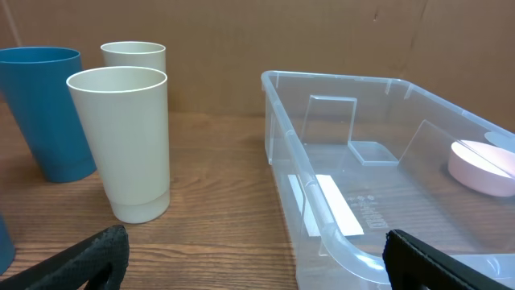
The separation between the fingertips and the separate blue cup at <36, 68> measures 322 mm.
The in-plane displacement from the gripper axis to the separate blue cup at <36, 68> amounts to 239 mm to the left and 25 mm up.
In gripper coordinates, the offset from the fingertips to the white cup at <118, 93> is 119 mm to the left, 15 mm up and 149 mm forward.
